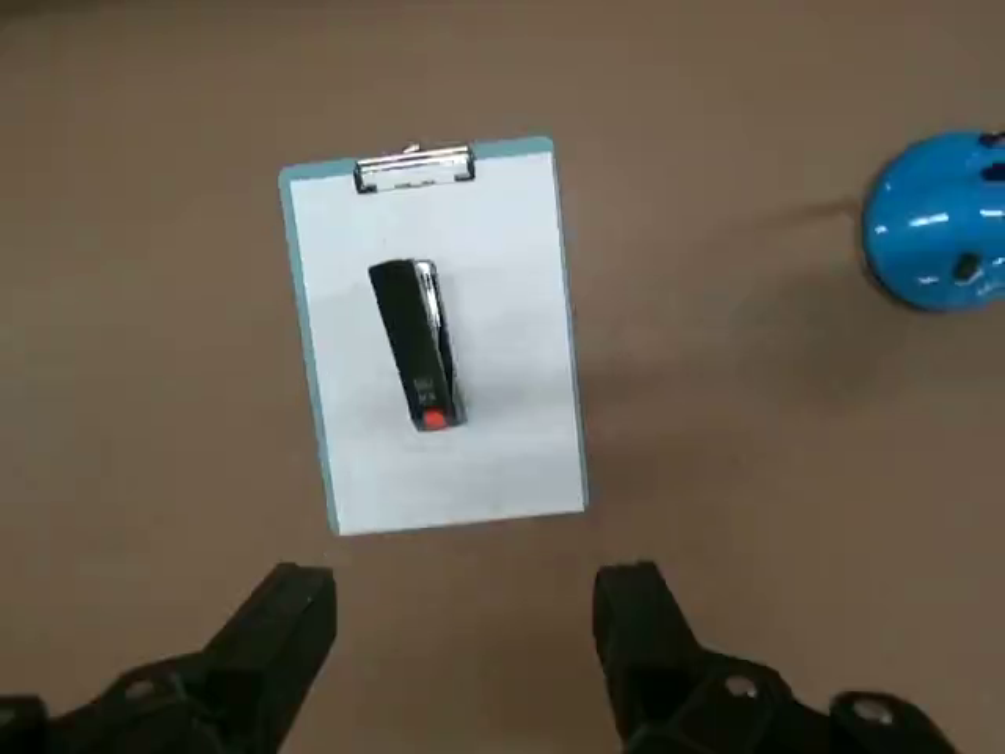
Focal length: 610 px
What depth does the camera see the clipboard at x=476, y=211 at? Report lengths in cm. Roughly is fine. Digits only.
48
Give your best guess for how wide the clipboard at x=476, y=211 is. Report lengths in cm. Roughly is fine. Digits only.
22
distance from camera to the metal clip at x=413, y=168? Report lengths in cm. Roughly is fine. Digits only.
48
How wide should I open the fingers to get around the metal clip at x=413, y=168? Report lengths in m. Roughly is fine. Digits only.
0.03
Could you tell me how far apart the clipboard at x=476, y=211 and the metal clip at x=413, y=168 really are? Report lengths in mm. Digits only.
59
